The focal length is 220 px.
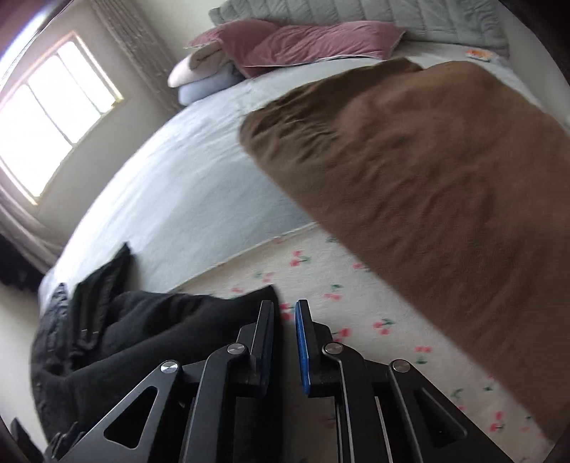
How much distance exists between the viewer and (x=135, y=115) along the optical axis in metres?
1.476

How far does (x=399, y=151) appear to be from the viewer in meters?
0.138

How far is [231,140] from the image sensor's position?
0.376m

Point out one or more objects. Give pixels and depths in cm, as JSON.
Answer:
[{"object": "brown blanket", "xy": [445, 185], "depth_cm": 10.8}]

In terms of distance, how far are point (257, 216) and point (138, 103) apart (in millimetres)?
2297

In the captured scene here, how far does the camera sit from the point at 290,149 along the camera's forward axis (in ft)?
0.626

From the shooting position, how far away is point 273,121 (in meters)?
0.225

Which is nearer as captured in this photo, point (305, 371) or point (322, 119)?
point (305, 371)

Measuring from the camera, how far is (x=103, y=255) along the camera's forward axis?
342 mm

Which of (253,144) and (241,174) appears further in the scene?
(241,174)

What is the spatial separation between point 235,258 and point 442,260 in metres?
0.168

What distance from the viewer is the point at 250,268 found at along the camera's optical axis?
18.8 centimetres

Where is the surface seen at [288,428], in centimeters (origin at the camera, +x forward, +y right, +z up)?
(10.3, 0.1, -11.6)

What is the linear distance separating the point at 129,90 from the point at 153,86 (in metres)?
0.260

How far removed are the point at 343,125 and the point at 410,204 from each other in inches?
4.39

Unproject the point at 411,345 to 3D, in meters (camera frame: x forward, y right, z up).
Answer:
(0.110, 0.078, -0.062)

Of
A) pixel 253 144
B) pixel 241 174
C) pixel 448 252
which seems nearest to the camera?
pixel 448 252

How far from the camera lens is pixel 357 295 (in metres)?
0.142
